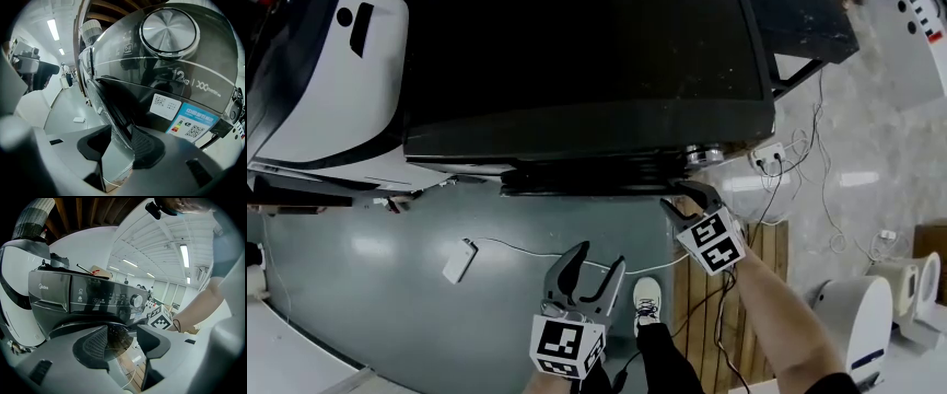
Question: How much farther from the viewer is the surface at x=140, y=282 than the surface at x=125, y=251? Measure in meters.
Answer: 3.17

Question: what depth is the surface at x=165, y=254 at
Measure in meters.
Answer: 1.87

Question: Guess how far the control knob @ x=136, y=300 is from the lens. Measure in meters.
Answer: 0.28

